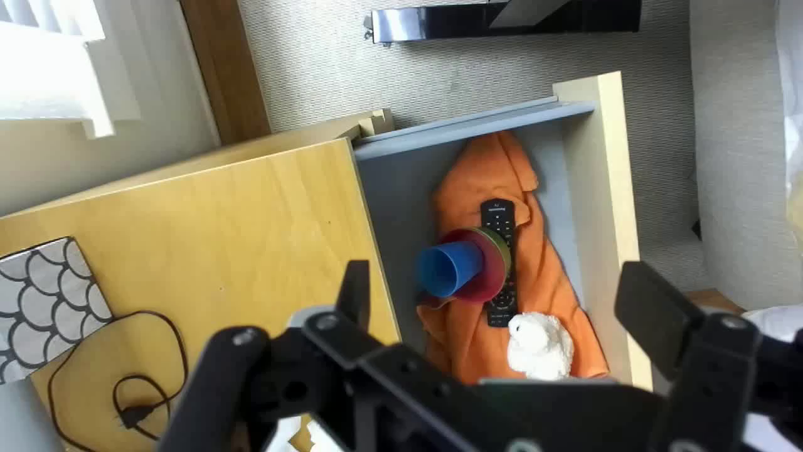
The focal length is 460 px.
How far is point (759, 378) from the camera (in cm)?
11.2
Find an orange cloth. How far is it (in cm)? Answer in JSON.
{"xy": [473, 189], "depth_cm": 70.8}
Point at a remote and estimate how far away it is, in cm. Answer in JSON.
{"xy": [499, 217], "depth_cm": 70.8}
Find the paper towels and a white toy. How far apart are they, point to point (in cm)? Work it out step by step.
Paper towels: pixel (288, 432), depth ≈ 59.7 cm
White toy: pixel (541, 344), depth ≈ 70.1 cm
Gap in the image plane ≈ 37.0 cm
Depth gap = 70.1 - 59.7 = 10.4 cm
Straight-line distance = sqrt(gap in the image plane^2 + depth gap^2) = sqrt(37.0^2 + 10.4^2) = 38.4 cm
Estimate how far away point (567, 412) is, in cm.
8.7
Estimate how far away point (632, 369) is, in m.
0.61
